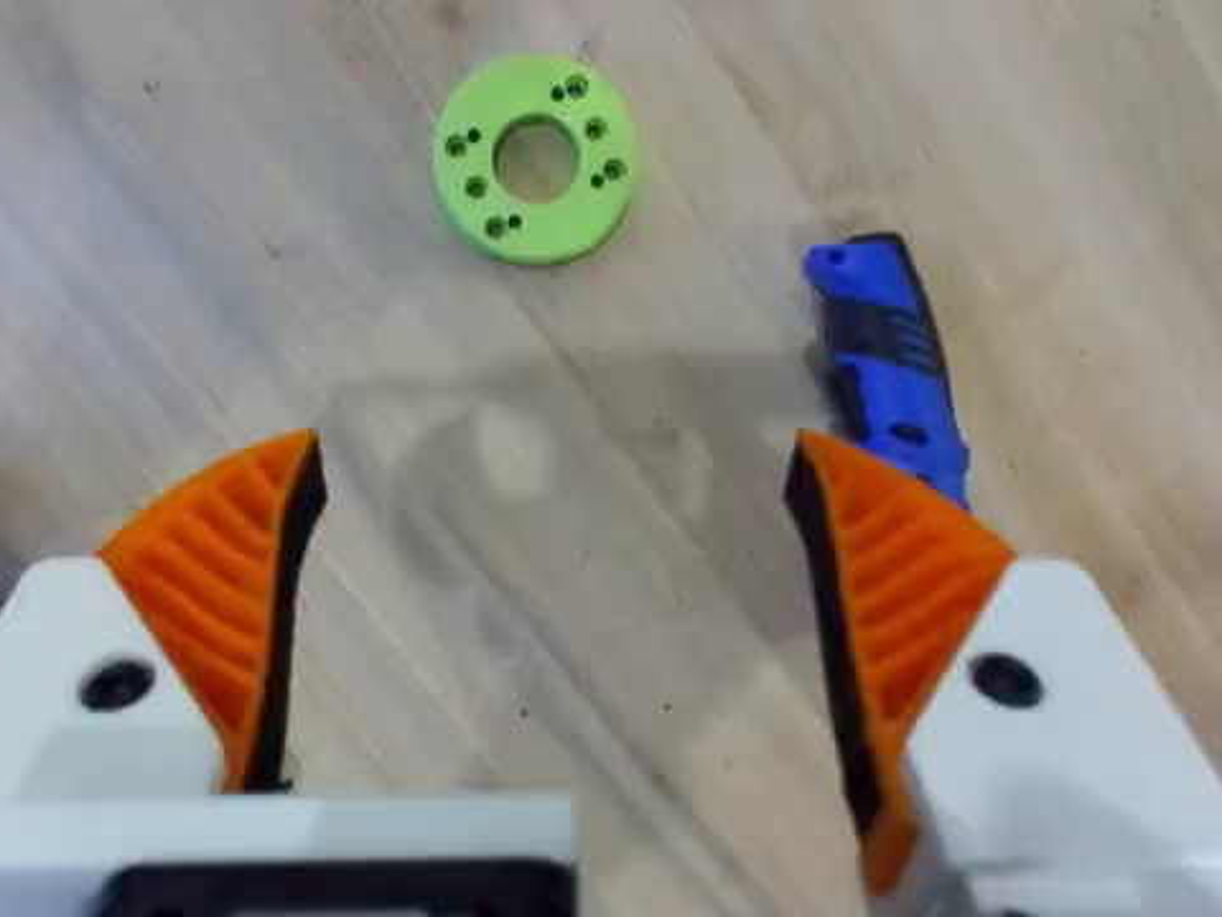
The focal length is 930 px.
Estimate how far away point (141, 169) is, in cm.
41.0
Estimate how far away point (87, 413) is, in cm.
42.4
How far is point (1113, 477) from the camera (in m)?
0.450
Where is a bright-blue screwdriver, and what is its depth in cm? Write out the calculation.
Pixel: (892, 360)
Endpoints: (827, 390), (944, 362)
Span in the image = sqrt((944 - 827)^2 + (390 - 362)^2) = 120 px
True span: about 5.3 cm
Distance = focal length * true span / span in the image = 930 * 5.3 / 120 = 41.1 cm
